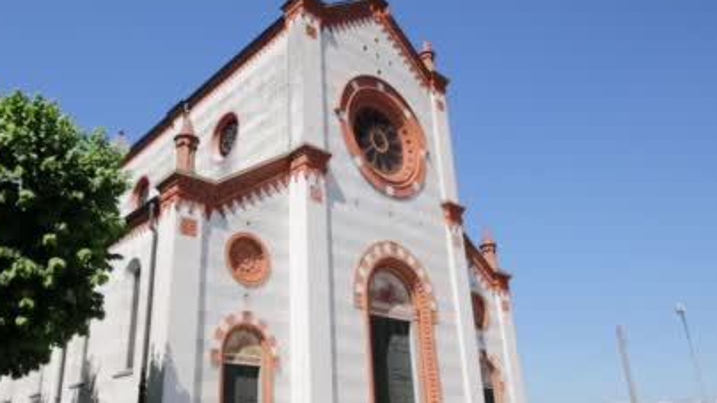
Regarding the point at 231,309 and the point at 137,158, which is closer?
the point at 231,309

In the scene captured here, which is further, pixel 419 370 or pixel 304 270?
pixel 419 370

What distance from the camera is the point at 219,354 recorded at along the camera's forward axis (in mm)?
15422

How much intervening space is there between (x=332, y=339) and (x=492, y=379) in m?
10.7

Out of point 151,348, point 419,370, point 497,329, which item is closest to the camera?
point 151,348

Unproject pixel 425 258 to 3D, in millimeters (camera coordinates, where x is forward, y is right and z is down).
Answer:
(23223, 2712, 2379)

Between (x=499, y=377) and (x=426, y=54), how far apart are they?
16.1 metres

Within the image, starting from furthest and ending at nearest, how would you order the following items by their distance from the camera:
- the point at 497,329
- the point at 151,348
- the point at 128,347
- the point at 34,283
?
the point at 497,329 → the point at 128,347 → the point at 151,348 → the point at 34,283

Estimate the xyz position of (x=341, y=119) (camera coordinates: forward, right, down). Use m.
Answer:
(22.04, -0.72, -3.24)

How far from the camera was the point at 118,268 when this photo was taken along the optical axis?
19186 mm

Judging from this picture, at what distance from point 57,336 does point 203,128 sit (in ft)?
49.3

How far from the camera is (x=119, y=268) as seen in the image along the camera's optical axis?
19.1 meters

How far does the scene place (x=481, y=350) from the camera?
83.4 feet

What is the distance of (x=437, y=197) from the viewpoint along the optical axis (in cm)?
2548

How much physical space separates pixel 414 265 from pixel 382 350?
13.0 ft

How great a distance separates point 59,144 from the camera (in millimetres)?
11999

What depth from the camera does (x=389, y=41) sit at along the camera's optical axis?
2658cm

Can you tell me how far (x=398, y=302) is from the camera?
21722 mm

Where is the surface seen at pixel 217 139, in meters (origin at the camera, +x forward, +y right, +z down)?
(24.10, -6.34, -2.80)

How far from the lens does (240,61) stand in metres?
23.7

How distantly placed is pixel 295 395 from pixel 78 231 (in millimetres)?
8518

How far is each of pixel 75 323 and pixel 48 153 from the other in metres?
3.99
